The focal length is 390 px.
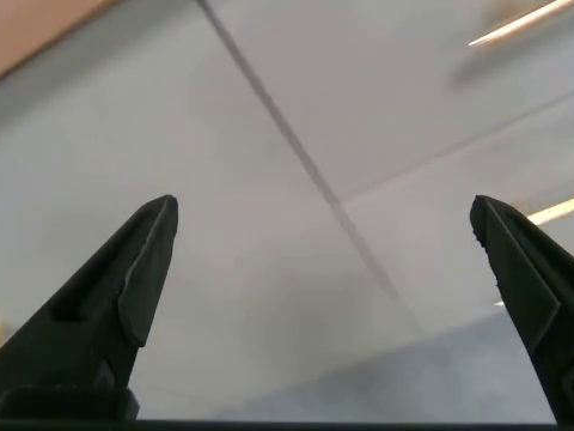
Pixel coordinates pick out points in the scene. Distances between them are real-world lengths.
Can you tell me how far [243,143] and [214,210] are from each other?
6.7 cm

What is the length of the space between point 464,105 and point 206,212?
0.203m

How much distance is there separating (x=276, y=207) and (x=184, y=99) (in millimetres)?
116

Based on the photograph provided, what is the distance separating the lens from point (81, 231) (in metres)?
0.297

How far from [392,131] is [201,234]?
0.170 m

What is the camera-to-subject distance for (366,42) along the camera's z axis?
0.223 metres

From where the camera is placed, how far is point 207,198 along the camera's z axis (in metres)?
0.294

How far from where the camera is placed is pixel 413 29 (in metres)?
0.222

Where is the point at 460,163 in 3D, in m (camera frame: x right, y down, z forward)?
(0.139, -0.042, 0.310)

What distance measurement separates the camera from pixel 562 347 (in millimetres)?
83

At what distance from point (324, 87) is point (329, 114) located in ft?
0.067

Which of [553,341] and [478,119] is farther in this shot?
[478,119]

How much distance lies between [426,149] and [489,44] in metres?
0.081

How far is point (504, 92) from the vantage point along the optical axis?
0.266 meters

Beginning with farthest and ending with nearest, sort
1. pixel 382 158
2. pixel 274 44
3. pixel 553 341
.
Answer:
1. pixel 382 158
2. pixel 274 44
3. pixel 553 341

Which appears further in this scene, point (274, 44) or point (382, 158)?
point (382, 158)

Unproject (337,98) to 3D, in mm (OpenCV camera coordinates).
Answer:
(32, -74, 248)

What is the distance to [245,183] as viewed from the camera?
0.291m

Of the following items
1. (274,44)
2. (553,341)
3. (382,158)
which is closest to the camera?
(553,341)

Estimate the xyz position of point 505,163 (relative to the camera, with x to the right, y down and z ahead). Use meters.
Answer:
(0.180, -0.043, 0.317)

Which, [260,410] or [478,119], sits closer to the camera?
[478,119]

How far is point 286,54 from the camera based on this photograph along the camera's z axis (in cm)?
22.0

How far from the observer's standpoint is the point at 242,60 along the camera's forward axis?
0.219 meters
